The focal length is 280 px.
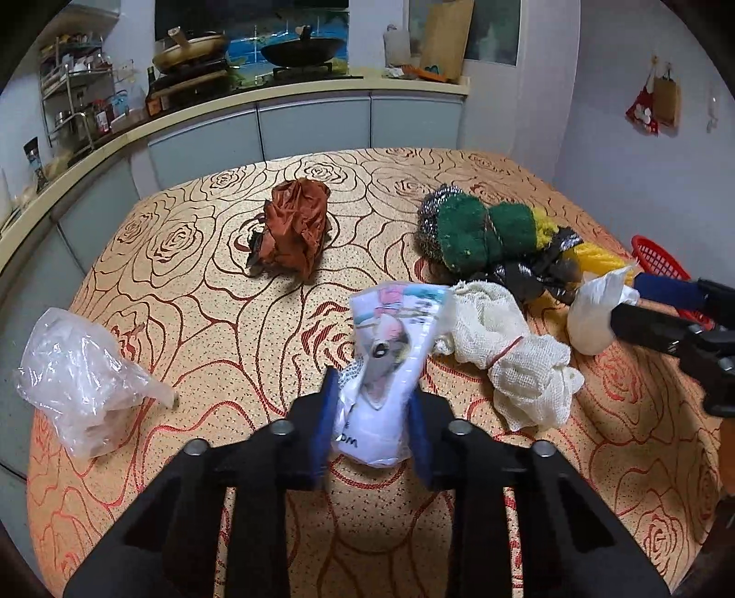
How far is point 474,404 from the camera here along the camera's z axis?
13.4 centimetres

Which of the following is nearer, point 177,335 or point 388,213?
point 177,335

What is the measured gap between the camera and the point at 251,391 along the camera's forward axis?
0.449 feet

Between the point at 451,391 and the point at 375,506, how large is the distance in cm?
7.0

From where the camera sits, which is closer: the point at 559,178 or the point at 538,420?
the point at 538,420

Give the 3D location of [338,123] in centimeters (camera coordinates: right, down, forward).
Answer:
(-9.3, -58.8, 77.4)

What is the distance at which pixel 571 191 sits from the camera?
151.4 centimetres

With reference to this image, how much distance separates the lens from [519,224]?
139 mm

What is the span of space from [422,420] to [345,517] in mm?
61

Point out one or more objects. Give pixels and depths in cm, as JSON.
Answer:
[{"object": "printed white packet", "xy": [391, 350], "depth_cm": 10.8}]

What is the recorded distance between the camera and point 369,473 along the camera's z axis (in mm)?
112

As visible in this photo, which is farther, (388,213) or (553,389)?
(388,213)

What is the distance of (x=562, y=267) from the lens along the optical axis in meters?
0.140

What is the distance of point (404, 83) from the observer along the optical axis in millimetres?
735

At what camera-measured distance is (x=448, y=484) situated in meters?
0.063

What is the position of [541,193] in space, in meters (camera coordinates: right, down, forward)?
(0.250, -0.160, 0.327)

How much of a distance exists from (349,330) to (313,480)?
10.8 cm

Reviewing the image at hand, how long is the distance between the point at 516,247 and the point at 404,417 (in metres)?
0.112
